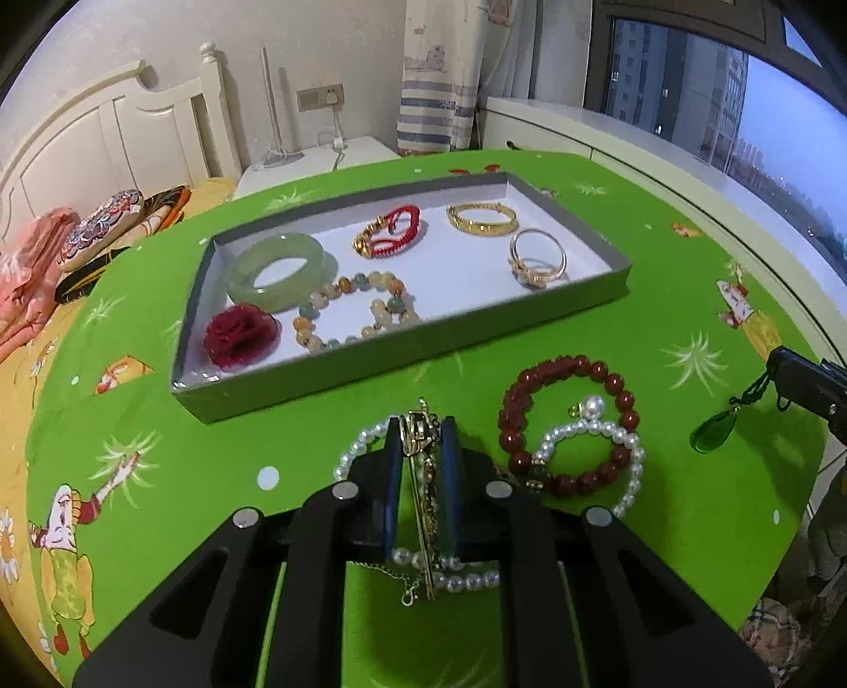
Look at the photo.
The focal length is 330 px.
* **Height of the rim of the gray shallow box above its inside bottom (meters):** 0.029
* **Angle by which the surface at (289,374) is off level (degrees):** 89
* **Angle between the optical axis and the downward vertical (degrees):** 40
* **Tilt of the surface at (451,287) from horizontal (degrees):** 0
